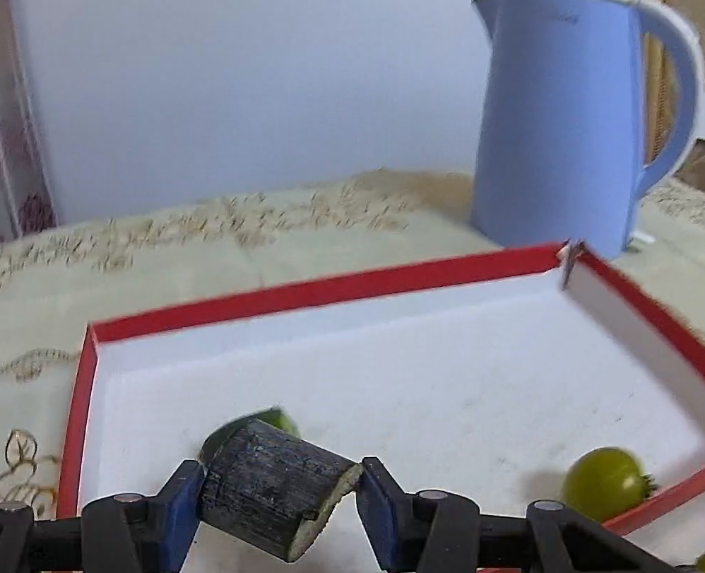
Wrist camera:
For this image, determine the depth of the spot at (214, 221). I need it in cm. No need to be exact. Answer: Around 49 cm.
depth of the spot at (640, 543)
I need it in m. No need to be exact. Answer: 0.18 m, roughly.
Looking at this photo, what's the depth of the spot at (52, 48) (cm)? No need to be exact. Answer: Roughly 96 cm.
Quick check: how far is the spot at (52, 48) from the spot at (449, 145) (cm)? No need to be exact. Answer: Estimated: 89 cm.
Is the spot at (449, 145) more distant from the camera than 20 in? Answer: yep
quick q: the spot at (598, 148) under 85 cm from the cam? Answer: yep
